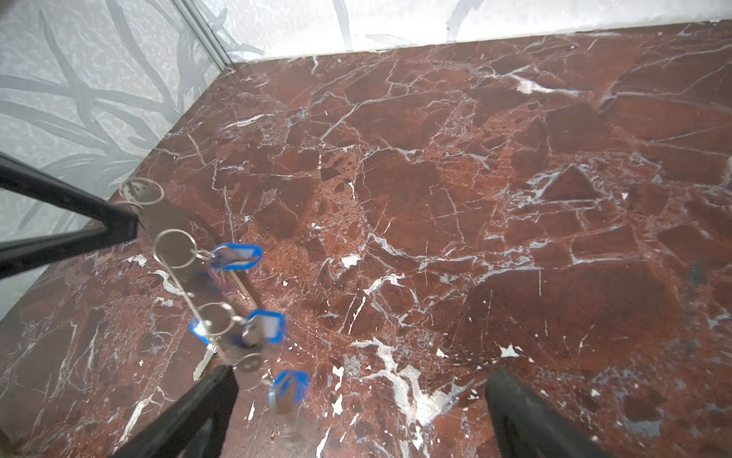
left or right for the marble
Right, I think.

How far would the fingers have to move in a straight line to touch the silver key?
The gap is 245 millimetres.

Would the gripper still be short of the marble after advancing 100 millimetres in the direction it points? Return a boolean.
true

